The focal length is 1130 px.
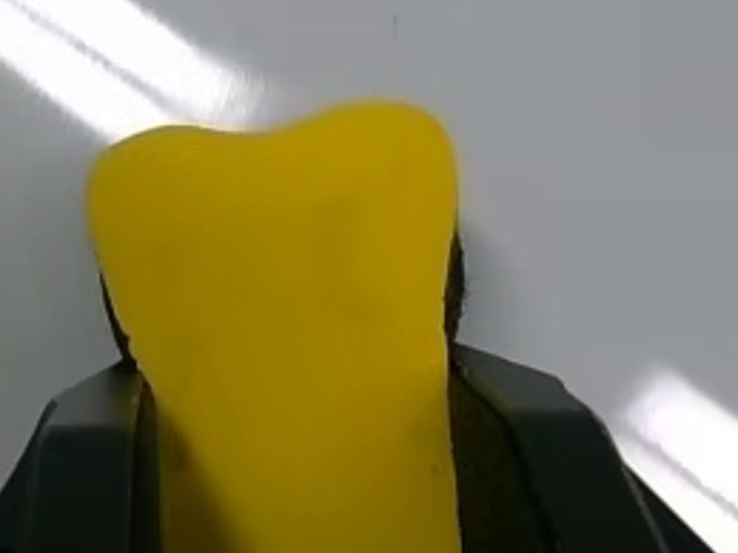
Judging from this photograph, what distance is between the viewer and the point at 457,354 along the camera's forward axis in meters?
0.101

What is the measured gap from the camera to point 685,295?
12.0cm

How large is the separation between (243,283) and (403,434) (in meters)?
0.019

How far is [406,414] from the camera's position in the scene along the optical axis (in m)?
0.095

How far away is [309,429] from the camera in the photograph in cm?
9.4

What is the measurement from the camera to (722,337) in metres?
0.119

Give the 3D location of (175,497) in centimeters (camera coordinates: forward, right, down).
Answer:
(9.2, -1.6, 1.8)

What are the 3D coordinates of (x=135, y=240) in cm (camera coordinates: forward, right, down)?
(10.1, -2.1, -0.3)

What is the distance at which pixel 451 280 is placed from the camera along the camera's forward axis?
0.108 m

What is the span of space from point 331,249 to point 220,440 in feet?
0.066

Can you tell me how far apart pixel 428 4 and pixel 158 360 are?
0.055m

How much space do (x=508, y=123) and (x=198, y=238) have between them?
1.61 inches

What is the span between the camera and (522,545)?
77 mm

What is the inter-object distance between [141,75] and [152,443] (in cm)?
5.2

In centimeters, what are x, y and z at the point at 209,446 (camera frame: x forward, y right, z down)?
(9.4, -1.3, 1.4)

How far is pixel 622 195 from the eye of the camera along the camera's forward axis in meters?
0.123

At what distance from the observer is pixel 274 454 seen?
3.68 inches
